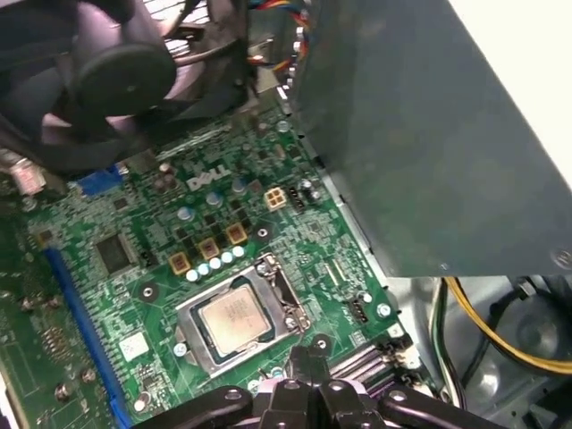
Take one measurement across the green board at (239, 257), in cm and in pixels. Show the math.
Real size ≈ 15.9 cm
Opposite edges: (91, 319), (341, 215)
Size in pixels = √((341 − 91)² + (319 − 215)²) = 271 px
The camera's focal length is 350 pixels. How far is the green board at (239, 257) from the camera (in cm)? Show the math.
Distance from the camera = focal length × real size / size in pixels = 350 × 15.9 / 271 = 20.5 cm
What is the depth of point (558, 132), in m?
0.087
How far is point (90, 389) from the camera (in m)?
0.170
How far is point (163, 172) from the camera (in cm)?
21.2
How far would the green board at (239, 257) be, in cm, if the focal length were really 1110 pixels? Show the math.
Distance from the camera = focal length × real size / size in pixels = 1110 × 15.9 / 271 = 65.1 cm
